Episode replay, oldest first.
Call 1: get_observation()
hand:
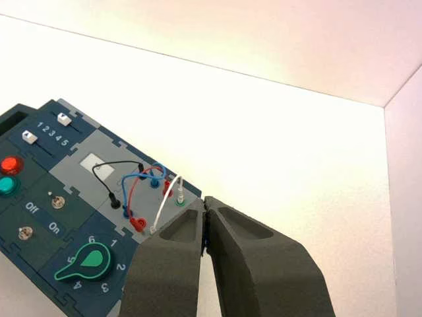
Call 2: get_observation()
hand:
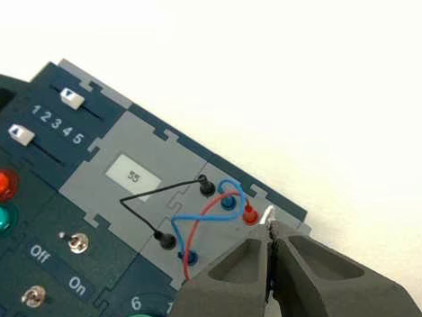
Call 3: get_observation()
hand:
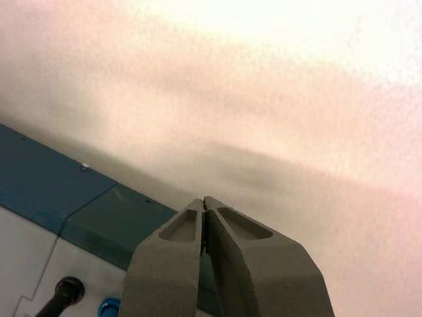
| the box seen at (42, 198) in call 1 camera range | 358 millimetres. |
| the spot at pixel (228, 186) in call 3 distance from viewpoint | 212 millimetres. |
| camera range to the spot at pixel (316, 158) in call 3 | 209 millimetres. |
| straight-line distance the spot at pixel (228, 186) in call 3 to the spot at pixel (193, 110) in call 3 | 63 millimetres. |
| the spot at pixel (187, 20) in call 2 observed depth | 550 millimetres. |
